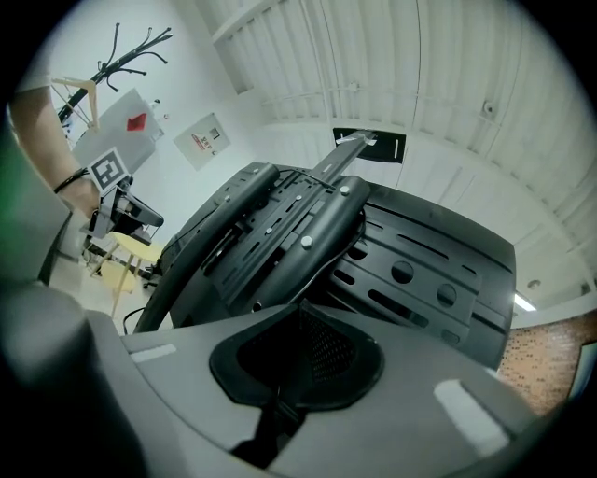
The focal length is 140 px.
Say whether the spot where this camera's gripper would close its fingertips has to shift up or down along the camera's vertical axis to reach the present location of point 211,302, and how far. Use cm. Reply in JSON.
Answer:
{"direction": "down", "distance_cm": 9.3}

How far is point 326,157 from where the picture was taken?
33.0 centimetres

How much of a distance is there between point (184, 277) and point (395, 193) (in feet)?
1.803

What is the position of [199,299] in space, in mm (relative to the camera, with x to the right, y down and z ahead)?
(-245, 151, 286)

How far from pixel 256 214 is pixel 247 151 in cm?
205.8

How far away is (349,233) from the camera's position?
19.6 centimetres

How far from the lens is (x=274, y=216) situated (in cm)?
26.5

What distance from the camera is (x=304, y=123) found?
140.3 centimetres

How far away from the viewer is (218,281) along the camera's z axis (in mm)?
223

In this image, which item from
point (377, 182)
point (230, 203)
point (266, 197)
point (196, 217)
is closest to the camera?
point (230, 203)

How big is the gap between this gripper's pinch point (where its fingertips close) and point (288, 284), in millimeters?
40

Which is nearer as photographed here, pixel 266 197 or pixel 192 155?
pixel 266 197

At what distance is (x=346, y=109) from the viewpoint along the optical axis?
1.129 meters

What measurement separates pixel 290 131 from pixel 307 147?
1.233 feet

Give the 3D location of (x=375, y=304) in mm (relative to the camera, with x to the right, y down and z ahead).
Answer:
(88, 79, 144)

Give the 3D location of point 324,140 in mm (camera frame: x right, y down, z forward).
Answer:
(321, -1273, 1635)

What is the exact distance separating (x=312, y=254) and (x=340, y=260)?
5.2cm

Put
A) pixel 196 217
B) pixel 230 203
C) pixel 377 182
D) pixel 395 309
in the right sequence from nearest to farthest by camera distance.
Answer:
pixel 395 309, pixel 230 203, pixel 196 217, pixel 377 182

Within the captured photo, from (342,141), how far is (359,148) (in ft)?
0.212

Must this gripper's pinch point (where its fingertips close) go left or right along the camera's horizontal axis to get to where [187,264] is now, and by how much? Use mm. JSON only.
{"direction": "left", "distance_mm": 210}

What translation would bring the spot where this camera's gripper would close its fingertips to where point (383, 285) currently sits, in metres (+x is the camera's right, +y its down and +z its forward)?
(0.109, 0.005, 0.045)

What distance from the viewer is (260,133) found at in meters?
1.829

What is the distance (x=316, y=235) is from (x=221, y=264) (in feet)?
0.901

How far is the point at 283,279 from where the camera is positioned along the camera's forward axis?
0.146m

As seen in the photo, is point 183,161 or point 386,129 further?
point 183,161

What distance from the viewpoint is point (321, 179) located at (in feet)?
0.927

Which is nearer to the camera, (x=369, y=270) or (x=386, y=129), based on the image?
(x=369, y=270)
